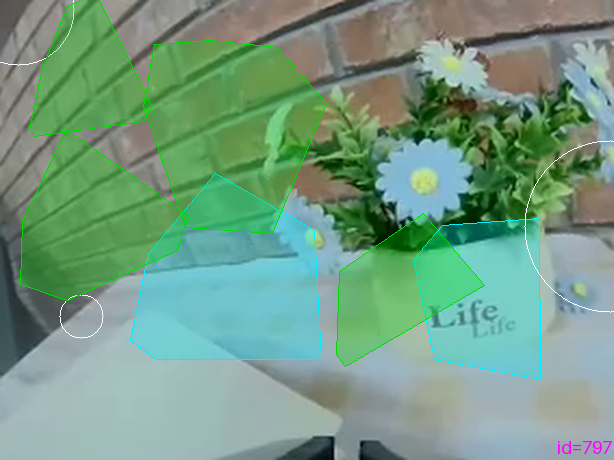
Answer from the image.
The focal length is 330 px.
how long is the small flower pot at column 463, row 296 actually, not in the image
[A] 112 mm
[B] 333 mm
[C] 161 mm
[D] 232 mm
[A]

